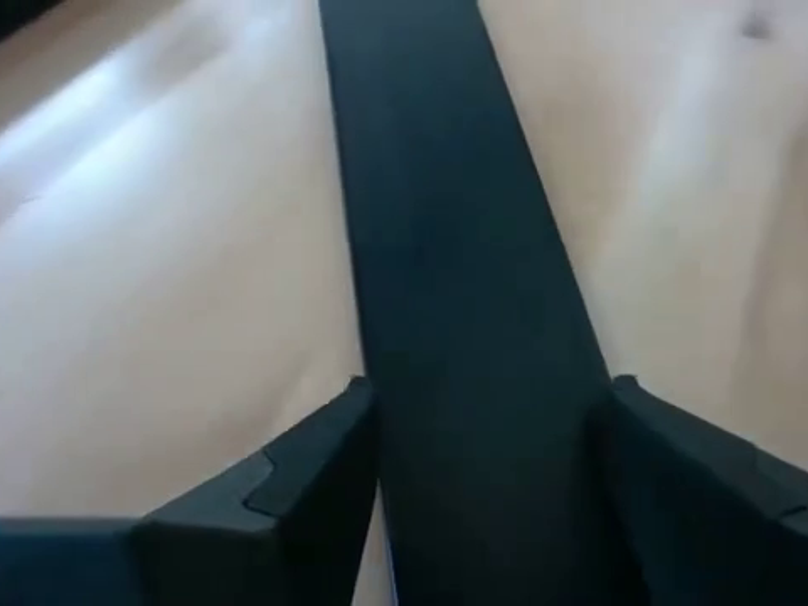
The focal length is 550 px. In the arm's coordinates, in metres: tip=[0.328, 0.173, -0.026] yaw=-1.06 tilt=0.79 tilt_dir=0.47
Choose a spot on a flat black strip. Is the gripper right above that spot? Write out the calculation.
Flat black strip: at (462, 320)
Where the gripper would land: (490, 402)
Error right in the picture ≈ -0.007 m
Error up in the picture ≈ 0.011 m
Picture right, in the arm's axes = (cos(yaw), sin(yaw)) = (cos(-1.06), sin(-1.06)) = (0.489, -0.872)
Picture up, in the arm's axes = (-sin(yaw), cos(yaw)) = (0.872, 0.489)
Move = error right × picture right + error up × picture up = -0.007 × (0.489, -0.872) + 0.011 × (0.872, 0.489) = (0.006, 0.011) m
Target = tip + move = (0.328, 0.173) + (0.006, 0.011) = (0.334, 0.184) m
Length of the move = √(0.006² + 0.011²) = 0.013 m
Lined up (within 0.02 m)? 0.013 < 0.02, so yes
